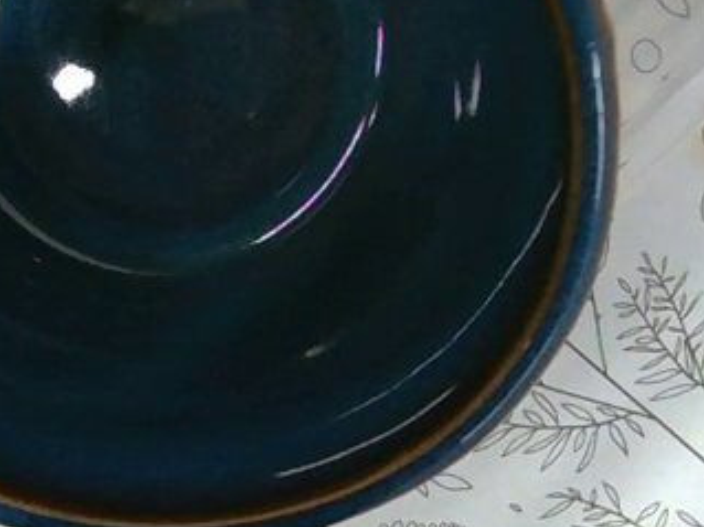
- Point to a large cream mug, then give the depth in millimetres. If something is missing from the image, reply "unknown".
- unknown
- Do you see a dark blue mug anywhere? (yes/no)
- Yes.
